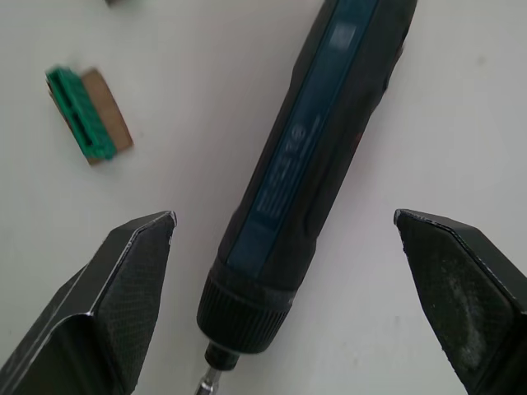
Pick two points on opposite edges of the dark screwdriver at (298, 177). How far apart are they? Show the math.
True size ≈ 3.4 cm
Opposite edges: (259, 160), (336, 193)
Apparent size = √((336 − 259)² + (193 − 160)²) = 84 px
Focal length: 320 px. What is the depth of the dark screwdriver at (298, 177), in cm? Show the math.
Distance = focal length × true size / apparent size = 320 × 3.4 / 84 = 13.0 cm
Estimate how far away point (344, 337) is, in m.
0.147
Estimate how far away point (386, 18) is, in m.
0.120
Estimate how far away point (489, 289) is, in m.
0.062
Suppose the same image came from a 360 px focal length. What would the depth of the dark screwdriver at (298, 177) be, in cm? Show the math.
Distance = focal length × true size / apparent size = 360 × 3.4 / 84 = 14.6 cm
